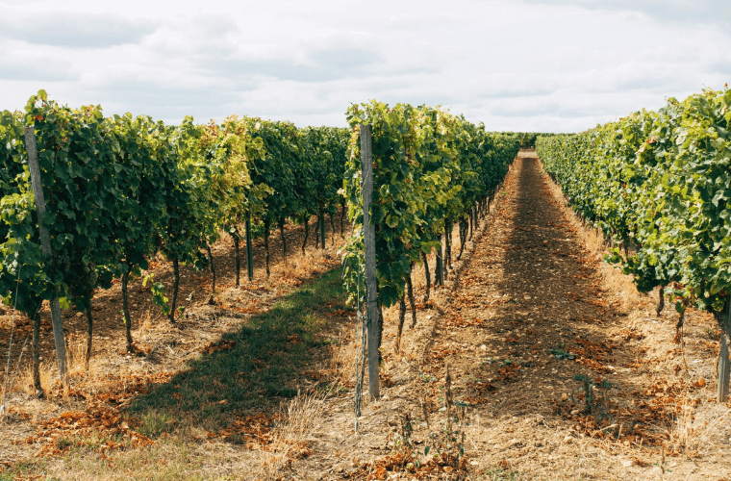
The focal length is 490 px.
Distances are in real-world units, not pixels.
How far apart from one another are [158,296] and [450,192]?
18.9 ft

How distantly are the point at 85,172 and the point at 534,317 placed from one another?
8150 millimetres

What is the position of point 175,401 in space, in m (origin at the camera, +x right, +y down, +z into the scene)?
(-2.60, 2.20, 6.64)

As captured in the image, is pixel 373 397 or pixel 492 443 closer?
pixel 492 443

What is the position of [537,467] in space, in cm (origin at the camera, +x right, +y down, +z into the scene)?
(172, 227, 486)

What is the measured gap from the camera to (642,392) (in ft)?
21.7

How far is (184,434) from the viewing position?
18.7 feet

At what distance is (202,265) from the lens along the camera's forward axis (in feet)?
33.5

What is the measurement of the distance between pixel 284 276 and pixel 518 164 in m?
51.4

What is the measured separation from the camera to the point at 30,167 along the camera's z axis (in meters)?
6.47

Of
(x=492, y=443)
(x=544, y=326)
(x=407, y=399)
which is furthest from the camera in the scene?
(x=544, y=326)

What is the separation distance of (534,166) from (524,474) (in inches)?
2191

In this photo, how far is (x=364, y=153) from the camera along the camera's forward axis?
608 cm

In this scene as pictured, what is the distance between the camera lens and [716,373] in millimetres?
6734

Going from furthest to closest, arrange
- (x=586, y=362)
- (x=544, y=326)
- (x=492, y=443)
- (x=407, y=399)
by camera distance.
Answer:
(x=544, y=326) → (x=586, y=362) → (x=407, y=399) → (x=492, y=443)

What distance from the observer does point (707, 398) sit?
20.7 feet

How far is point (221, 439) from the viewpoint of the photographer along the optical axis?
5629mm

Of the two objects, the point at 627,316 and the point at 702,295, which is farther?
the point at 627,316

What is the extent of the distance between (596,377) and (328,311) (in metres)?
5.40

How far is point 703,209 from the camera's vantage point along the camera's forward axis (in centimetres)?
552

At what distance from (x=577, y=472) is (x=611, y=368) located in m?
3.25

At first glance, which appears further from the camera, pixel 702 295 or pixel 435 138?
pixel 435 138

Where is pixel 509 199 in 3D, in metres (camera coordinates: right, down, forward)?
(8.51, -2.42, 28.70)
